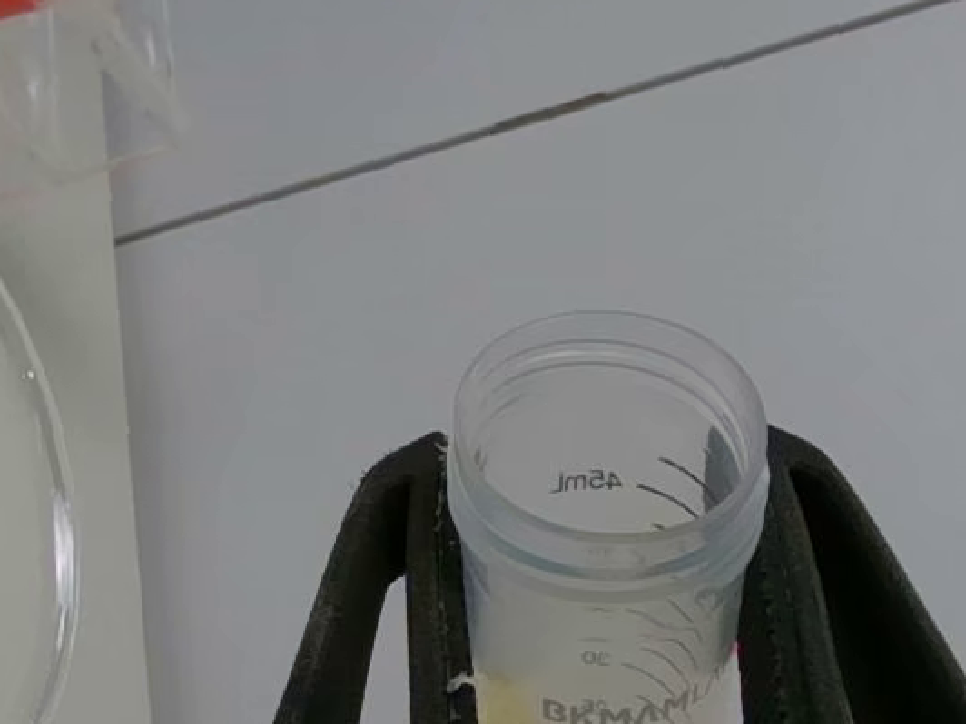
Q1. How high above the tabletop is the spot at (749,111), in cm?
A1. 24.1 centimeters

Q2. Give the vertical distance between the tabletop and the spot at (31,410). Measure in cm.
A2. 0.0 centimeters

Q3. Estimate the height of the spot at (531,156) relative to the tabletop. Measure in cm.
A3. 16.2 centimeters

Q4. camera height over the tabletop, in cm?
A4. 18.1 centimeters

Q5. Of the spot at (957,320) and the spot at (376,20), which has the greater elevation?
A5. the spot at (957,320)

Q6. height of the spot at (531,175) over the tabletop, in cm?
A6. 16.1 centimeters

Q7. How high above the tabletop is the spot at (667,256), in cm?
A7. 20.1 centimeters

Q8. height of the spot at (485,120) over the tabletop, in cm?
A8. 14.9 centimeters

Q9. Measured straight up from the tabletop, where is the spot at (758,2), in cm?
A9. 25.6 centimeters

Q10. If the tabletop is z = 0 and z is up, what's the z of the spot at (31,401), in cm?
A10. 0.0 centimeters

